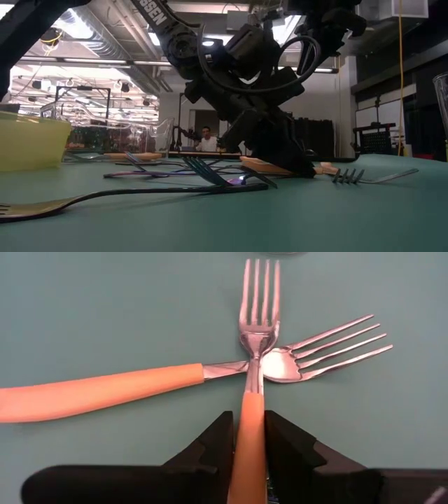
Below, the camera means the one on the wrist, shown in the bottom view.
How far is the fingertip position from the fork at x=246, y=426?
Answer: Approx. 1.3 cm
